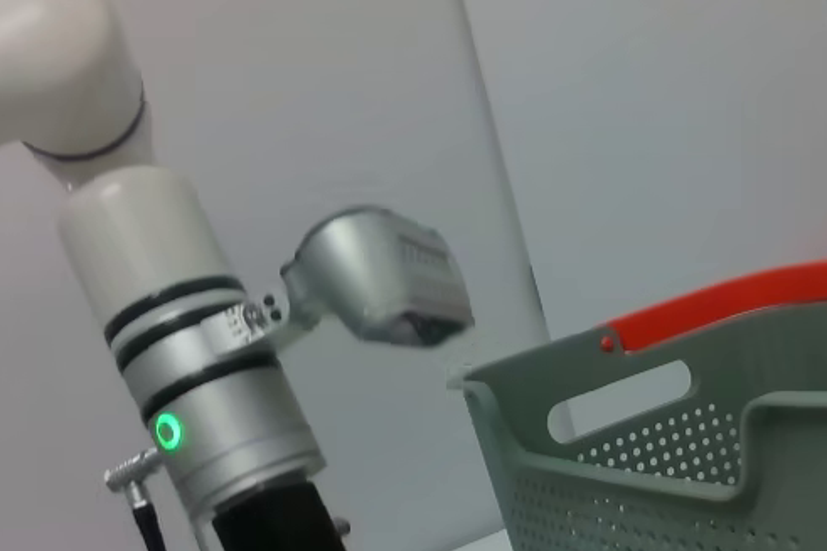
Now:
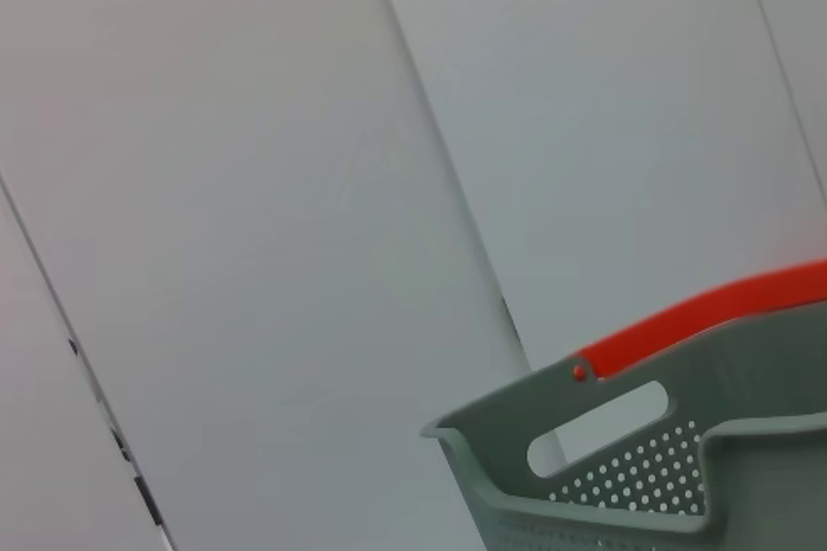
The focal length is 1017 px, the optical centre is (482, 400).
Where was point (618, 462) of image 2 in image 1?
[636, 436]
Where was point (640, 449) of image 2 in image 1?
[659, 426]
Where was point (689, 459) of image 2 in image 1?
[706, 441]
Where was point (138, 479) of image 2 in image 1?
hidden
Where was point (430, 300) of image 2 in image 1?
[458, 261]
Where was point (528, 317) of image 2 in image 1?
[553, 288]
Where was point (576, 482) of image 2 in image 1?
[593, 452]
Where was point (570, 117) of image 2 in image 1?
[621, 89]
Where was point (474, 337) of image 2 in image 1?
[497, 302]
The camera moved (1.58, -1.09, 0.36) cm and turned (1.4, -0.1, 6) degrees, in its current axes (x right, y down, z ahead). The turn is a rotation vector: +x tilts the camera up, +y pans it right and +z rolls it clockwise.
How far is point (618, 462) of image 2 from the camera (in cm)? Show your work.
Same point in image 1: (636, 436)
Lens distortion: small
Corrected for the turn = (636, 436) rotated by (-1.4, 0.1, -6) degrees = (642, 444)
Disparity in x = 642 - 618 = 24 px
Pixels from centre = 642 - 482 = 160 px
Depth = (focal length * move right - pixels from centre * move ahead) / disparity = (1017 * 1.58 - 160 * 0.36) / 24 = (1606.86 - 57.6) / 24 = 1549.26 / 24 = 64.6 cm
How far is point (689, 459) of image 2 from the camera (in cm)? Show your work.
Same point in image 1: (706, 441)
Lens distortion: small
Corrected for the turn = (706, 441) rotated by (-1.4, 0.1, -6) degrees = (712, 442)
Disparity in x = 712 - 689 = 23 px
Pixels from centre = 712 - 482 = 230 px
Depth = (focal length * move right - pixels from centre * move ahead) / disparity = (1017 * 1.58 - 230 * 0.36) / 23 = (1606.86 - 82.8) / 23 = 1524.06 / 23 = 66.3 cm
